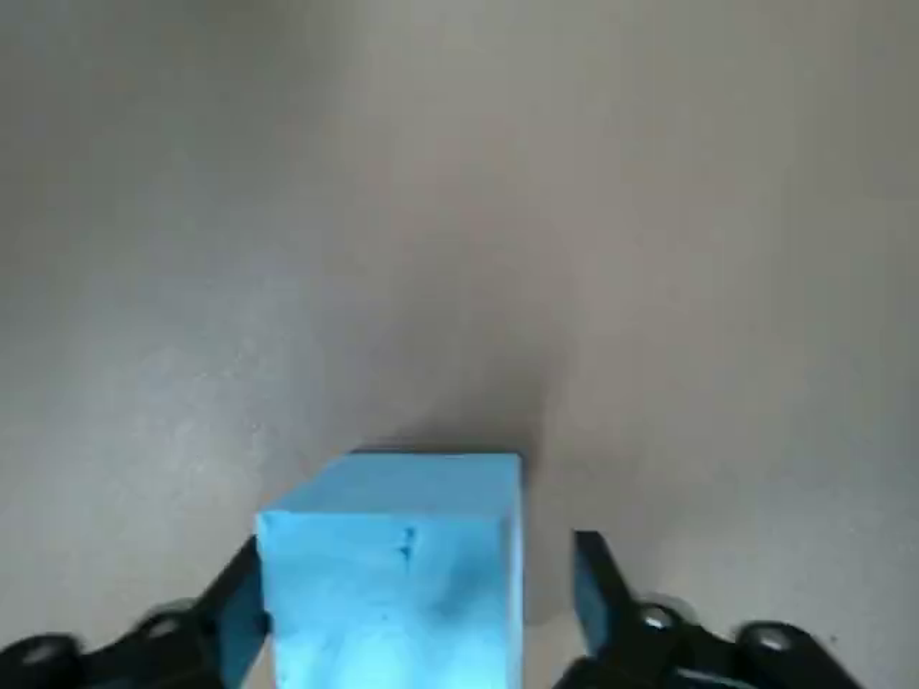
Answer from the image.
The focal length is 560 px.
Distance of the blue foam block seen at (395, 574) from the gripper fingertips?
0.031 meters.
